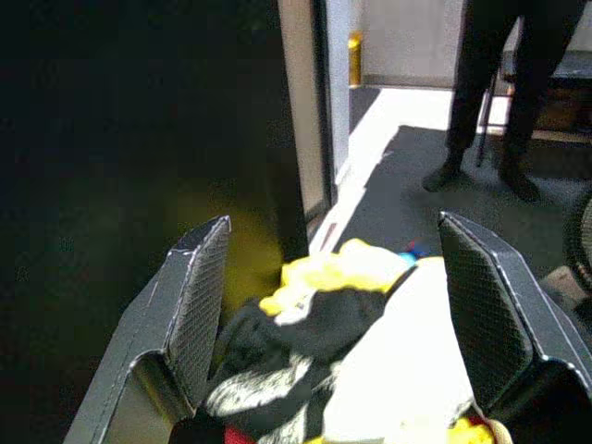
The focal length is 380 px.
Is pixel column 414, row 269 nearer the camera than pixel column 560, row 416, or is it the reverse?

pixel column 560, row 416

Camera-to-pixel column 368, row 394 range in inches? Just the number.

11.4

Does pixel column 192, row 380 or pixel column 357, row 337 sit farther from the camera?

pixel column 357, row 337

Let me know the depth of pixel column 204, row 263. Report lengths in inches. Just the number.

3.5

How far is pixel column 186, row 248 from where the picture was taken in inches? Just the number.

3.4

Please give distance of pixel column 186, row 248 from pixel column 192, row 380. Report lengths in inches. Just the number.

1.1

